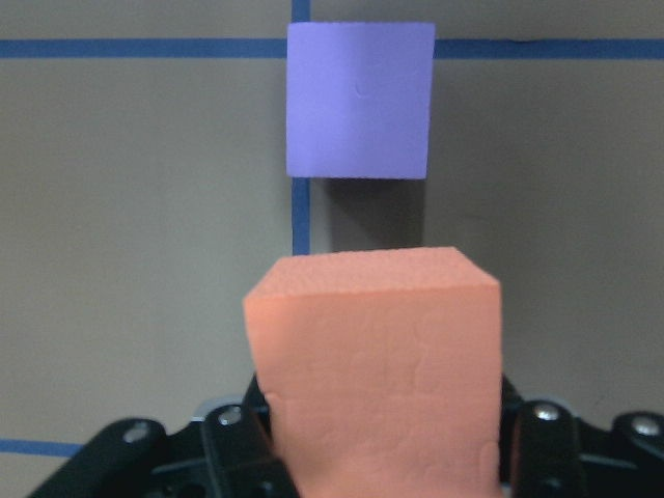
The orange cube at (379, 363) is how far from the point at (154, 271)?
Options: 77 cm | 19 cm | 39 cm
19 cm
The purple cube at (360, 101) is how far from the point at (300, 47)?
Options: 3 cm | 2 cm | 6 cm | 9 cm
3 cm
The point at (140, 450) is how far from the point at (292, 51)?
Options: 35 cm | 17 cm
17 cm
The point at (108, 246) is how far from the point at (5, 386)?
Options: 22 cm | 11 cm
11 cm
